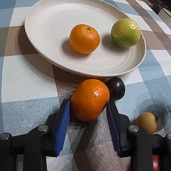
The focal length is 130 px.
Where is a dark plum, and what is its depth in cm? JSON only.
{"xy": [115, 88], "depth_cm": 14.2}
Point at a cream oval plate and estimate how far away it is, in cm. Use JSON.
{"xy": [50, 22], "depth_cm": 19.7}
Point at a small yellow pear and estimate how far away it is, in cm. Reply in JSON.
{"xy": [147, 122], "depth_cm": 12.7}
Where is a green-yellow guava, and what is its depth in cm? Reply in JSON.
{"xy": [125, 33], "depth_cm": 17.9}
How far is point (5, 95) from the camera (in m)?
0.121
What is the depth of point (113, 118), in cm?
9.4
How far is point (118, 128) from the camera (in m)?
0.082
